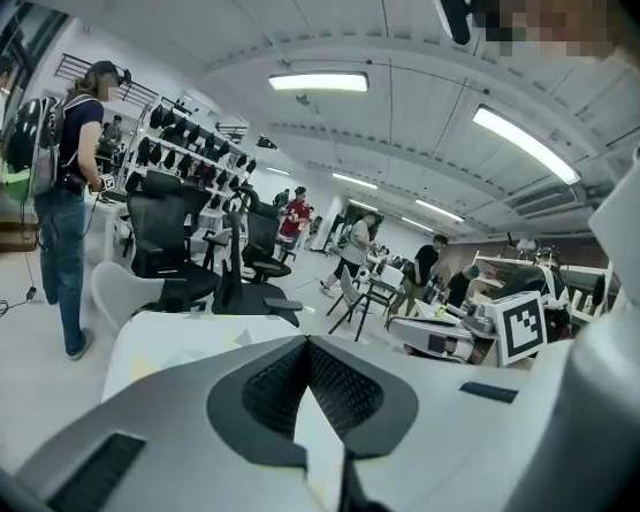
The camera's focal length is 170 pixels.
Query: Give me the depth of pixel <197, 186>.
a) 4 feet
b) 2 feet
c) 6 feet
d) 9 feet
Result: c
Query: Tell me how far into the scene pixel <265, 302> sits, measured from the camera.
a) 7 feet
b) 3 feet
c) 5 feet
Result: b
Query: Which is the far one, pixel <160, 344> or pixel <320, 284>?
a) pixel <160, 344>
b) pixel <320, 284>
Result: b
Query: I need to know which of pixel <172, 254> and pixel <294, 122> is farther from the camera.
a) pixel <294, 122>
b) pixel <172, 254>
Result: a
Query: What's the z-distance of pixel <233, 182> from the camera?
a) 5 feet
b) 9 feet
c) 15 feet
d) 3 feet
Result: b
